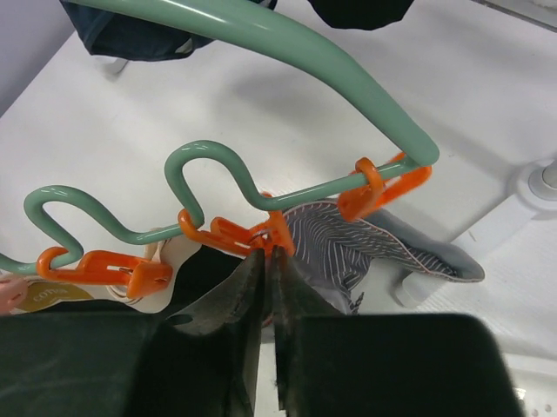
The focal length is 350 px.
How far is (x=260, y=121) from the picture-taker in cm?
46.5

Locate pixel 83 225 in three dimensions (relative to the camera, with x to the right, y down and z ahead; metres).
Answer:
(-0.284, 0.021, 0.492)

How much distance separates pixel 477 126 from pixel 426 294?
20.5 centimetres

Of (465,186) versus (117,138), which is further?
(117,138)

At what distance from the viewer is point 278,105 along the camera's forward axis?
464 mm

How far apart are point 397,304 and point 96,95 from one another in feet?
1.791

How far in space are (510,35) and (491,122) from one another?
12.0 centimetres

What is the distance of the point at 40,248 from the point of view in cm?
50.1

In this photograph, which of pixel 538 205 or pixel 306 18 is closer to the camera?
pixel 538 205

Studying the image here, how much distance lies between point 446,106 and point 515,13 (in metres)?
0.151

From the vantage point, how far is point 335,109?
443 mm

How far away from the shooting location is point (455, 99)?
0.408 meters

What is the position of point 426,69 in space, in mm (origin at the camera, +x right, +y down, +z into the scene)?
(182, -178, 426)

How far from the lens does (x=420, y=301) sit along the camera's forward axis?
0.348 m

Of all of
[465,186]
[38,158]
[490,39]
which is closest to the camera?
[465,186]

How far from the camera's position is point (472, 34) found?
42.4 cm

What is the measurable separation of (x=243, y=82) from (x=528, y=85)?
354 millimetres

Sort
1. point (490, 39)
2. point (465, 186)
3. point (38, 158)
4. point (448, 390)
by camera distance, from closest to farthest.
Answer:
point (448, 390) < point (465, 186) < point (490, 39) < point (38, 158)

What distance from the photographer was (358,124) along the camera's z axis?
430mm

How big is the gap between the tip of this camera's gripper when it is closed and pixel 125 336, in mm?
110

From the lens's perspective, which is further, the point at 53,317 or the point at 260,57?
the point at 260,57

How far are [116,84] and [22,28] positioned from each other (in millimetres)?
200

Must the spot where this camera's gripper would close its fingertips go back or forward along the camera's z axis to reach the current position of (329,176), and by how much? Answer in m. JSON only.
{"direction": "forward", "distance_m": 0.272}

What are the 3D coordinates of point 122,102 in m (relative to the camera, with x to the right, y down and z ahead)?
(-0.248, -0.170, 0.534)

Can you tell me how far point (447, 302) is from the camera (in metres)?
0.354

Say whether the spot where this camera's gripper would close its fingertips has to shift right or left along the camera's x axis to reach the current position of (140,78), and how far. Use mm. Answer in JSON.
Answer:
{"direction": "left", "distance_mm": 215}

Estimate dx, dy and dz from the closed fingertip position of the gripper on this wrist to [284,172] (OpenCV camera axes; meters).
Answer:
(0.010, -0.068, 0.288)
